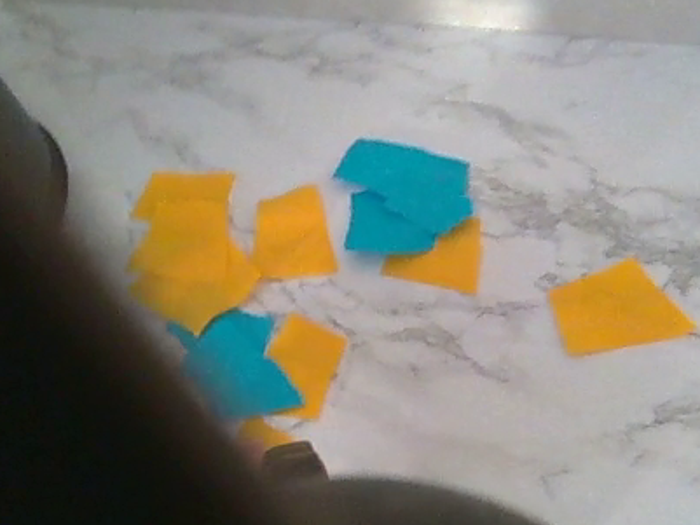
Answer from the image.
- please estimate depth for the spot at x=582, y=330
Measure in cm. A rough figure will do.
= 34
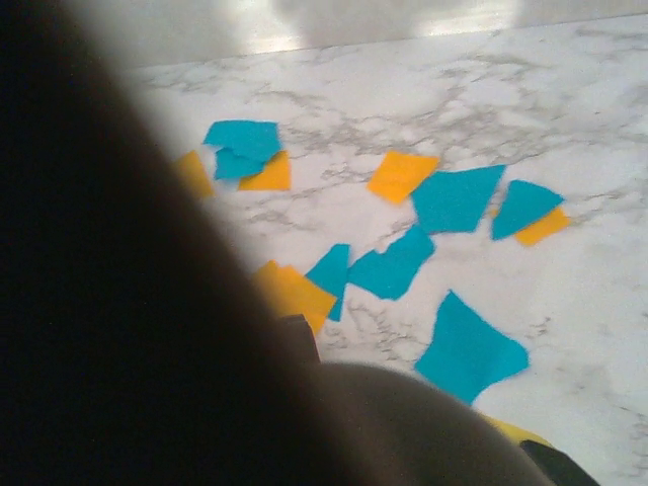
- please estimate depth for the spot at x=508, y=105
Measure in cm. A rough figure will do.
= 39
